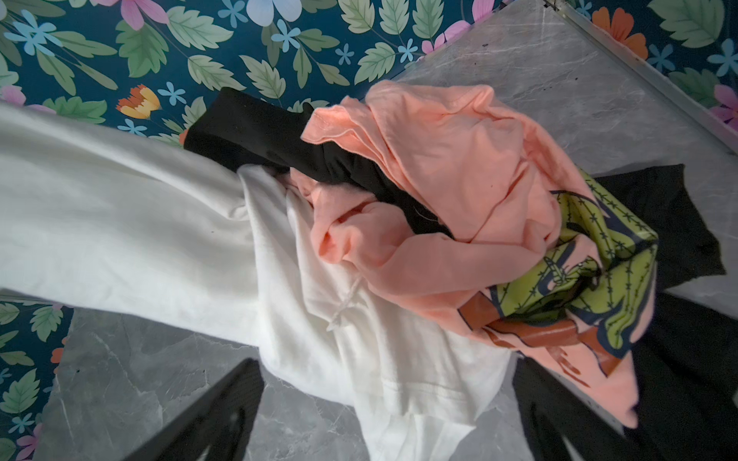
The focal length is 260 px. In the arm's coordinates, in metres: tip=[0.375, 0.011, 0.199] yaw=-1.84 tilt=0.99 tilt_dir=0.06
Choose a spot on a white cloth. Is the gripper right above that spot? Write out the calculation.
White cloth: at (127, 232)
Going straight down, the gripper lands at: (470, 360)
Gap right in the picture ~ -0.172 m
Gap up in the picture ~ 0.074 m
Picture right, in the arm's axes = (cos(yaw), sin(yaw)) = (cos(-1.84), sin(-1.84)) = (-0.266, -0.964)
Picture up, in the arm's axes = (-sin(yaw), cos(yaw)) = (0.964, -0.266)
Move = gap right * picture right + gap up * picture up = -0.172 * (-0.266, -0.964) + 0.074 * (0.964, -0.266) = (0.117, 0.146) m
New position = tip + move = (0.375, 0.011) + (0.117, 0.146) = (0.492, 0.157) m
Length of the move = sqrt(0.117**2 + 0.146**2) = 0.187 m
Lined up (within 0.02 m)? 0.187 >= 0.02, so no
